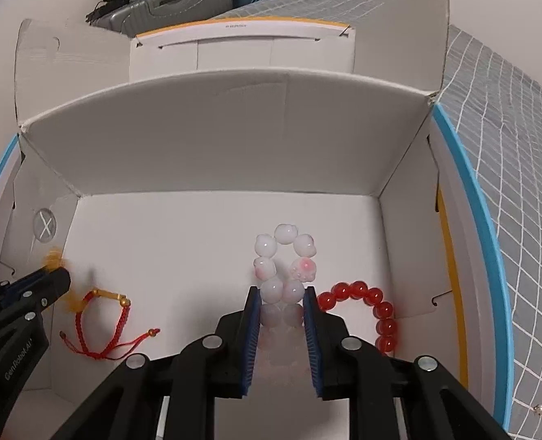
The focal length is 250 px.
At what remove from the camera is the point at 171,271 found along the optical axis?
192 mm

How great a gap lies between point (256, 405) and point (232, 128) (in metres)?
0.20

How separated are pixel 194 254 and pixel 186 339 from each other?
6.9cm

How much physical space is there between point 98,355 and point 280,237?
189 millimetres

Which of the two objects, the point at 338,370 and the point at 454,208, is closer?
the point at 338,370

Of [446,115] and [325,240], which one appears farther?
[325,240]

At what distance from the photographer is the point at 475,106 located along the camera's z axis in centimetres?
35.8

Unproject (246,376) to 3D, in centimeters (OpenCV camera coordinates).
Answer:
(-0.8, 4.7, 6.5)

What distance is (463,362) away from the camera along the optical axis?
80 millimetres

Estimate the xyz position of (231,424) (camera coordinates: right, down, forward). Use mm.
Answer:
(-31, 147, 136)

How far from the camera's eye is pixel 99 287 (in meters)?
0.18

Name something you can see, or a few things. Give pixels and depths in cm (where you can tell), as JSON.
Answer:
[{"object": "white-and-pink bead bracelet", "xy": [284, 266]}, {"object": "bedspread", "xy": [522, 172]}, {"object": "glossy red bead bracelet", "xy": [375, 311]}, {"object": "box", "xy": [229, 131], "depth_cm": 16.4}, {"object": "red cord bracelet", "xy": [104, 327]}]

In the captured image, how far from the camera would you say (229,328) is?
8.4 cm

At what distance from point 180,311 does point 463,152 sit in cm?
21.6

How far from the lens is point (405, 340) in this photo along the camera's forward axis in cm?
14.5

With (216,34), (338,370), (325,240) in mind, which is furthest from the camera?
(216,34)

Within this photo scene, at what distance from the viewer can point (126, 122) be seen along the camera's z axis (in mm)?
149

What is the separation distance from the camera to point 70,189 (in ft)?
0.70
